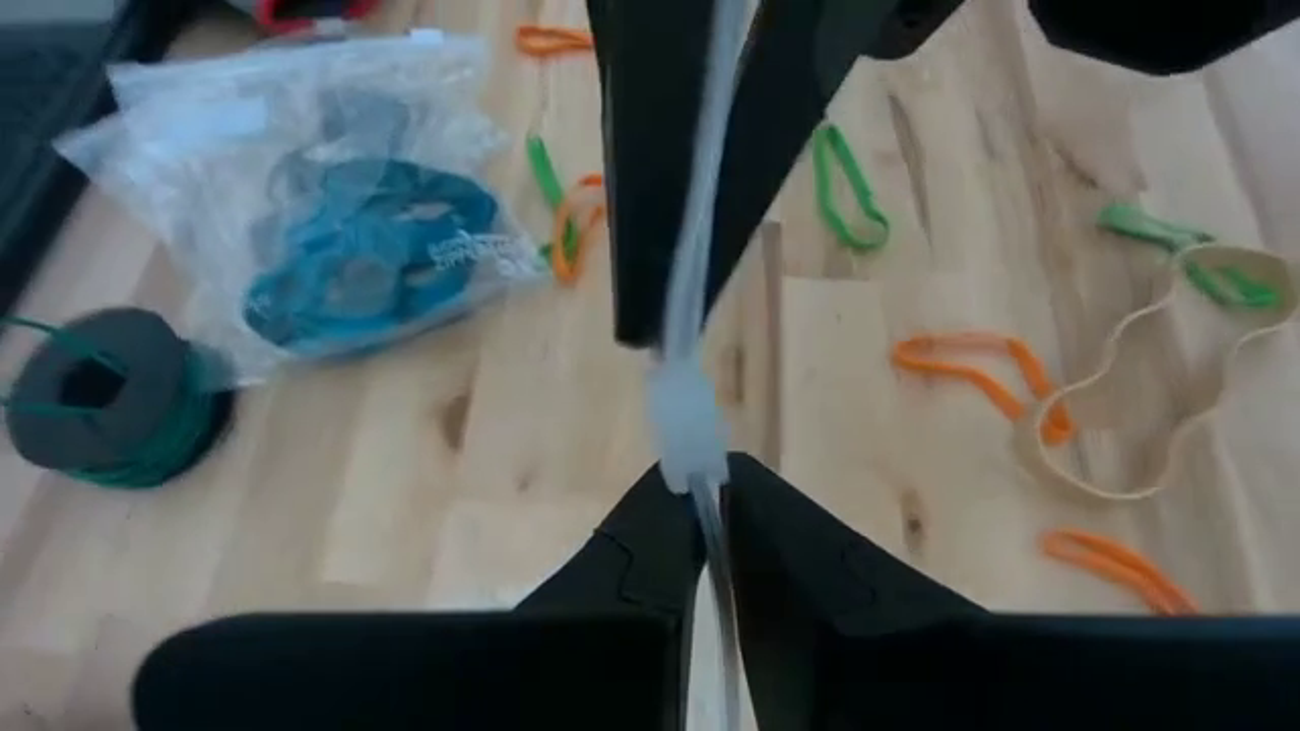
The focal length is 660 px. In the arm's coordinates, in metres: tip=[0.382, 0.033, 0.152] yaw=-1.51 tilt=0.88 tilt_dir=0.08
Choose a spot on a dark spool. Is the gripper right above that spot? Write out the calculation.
Dark spool: at (102, 386)
Going straight down, the gripper lands at: (695, 631)
Offset right in the image ~ -0.233 m
Offset up in the image ~ 0.085 m
Image right, in the arm's axes = (cos(yaw), sin(yaw)) = (cos(-1.51), sin(-1.51)) = (0.061, -0.998)
Image up, in the arm's axes = (-sin(yaw), cos(yaw)) = (0.998, 0.061)
Move = offset right * image right + offset up * image up = -0.233 * (0.061, -0.998) + 0.085 * (0.998, 0.061) = (0.071, 0.238) m
Target = tip + move = (0.382, 0.033) + (0.071, 0.238) = (0.453, 0.271) m
Distance to move = sqrt(0.071**2 + 0.238**2) = 0.248 m
Lined up (within 0.02 m)? 0.248 >= 0.02, so no
